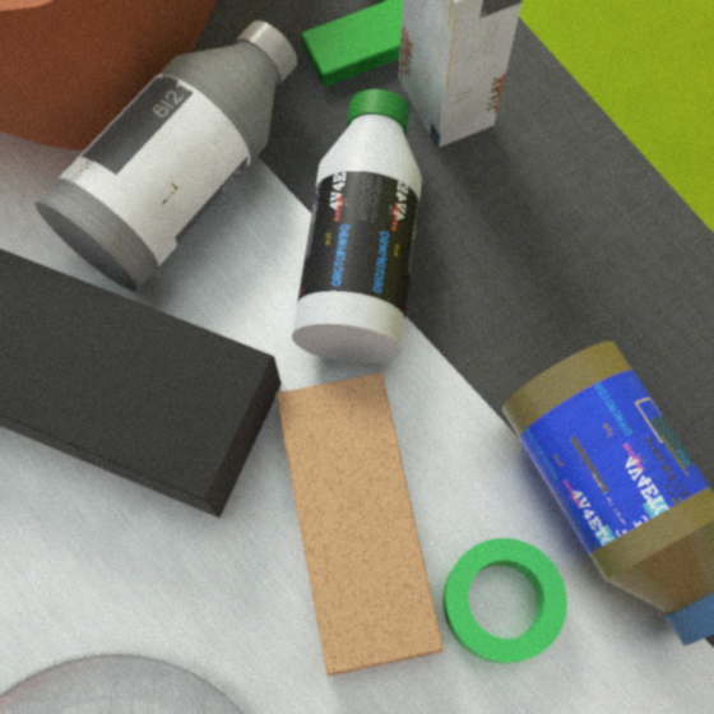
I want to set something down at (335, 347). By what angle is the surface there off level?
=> 90 degrees
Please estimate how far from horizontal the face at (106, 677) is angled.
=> 16 degrees
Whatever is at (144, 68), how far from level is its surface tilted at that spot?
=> 90 degrees
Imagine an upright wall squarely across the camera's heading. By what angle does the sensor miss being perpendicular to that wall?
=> 20 degrees
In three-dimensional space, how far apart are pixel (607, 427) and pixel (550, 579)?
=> 0.070 metres
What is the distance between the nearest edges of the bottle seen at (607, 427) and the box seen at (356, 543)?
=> 0.048 metres
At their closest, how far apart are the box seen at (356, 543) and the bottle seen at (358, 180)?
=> 0.010 metres
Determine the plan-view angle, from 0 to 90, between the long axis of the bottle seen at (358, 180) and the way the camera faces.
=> 9 degrees
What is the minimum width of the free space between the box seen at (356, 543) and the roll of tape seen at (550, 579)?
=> 0.005 metres
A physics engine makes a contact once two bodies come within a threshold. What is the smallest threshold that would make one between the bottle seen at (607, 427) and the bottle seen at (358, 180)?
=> 0.052 metres
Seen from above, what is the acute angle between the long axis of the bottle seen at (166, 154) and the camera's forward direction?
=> 38 degrees
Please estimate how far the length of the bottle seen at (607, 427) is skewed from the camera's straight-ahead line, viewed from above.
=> 26 degrees
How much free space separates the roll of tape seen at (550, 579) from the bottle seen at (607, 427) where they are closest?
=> 0.015 metres
